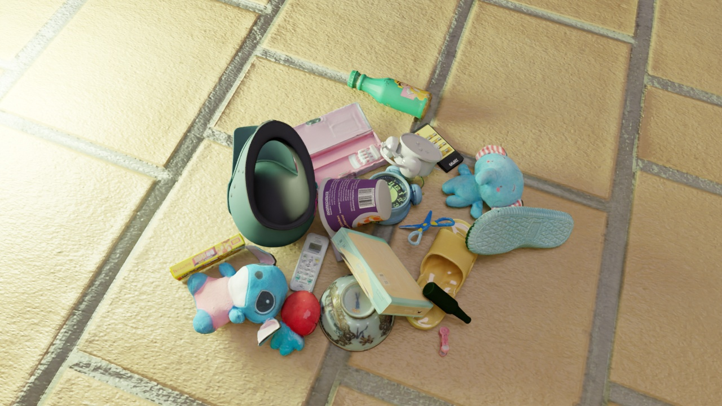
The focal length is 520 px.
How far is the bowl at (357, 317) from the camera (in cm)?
102.0
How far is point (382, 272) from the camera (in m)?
0.991
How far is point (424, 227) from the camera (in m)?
1.121
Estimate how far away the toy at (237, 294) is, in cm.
101.1
